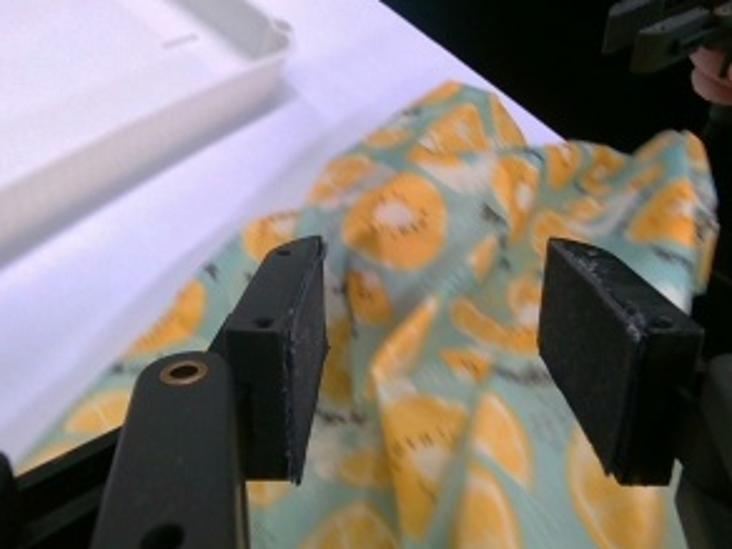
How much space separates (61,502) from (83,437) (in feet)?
0.440

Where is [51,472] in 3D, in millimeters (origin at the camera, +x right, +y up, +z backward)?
(-38, -24, -66)

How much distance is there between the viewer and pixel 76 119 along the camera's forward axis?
1.005 feet

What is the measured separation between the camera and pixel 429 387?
0.634 ft

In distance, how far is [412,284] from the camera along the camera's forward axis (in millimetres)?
218

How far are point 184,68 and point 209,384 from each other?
353 mm

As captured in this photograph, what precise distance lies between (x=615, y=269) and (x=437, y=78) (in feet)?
1.533

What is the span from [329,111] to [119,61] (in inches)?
5.78

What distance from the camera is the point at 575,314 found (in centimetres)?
9.1

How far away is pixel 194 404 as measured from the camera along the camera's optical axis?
0.213 feet

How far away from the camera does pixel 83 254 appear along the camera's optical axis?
26.3cm

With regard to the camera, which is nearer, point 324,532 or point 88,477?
point 88,477

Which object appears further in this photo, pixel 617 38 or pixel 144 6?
pixel 144 6

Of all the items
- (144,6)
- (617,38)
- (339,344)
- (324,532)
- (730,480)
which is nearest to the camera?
(730,480)

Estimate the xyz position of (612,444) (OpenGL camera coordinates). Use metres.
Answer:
(0.036, -0.025, -0.078)

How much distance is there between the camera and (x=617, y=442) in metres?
0.077

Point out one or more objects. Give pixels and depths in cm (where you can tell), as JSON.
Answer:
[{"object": "tray", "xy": [38, 209], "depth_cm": 25.5}, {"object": "cloth", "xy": [439, 209]}]

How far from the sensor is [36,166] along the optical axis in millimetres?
236
